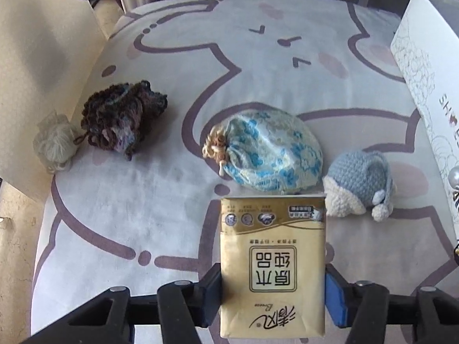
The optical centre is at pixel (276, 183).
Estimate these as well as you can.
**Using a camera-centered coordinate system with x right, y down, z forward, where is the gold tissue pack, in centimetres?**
0.0, 2.9, 12.6

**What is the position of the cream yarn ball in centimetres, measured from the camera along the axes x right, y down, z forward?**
-23.5, -6.0, 25.0

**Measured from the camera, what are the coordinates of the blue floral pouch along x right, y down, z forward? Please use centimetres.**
-0.2, -3.8, 24.7

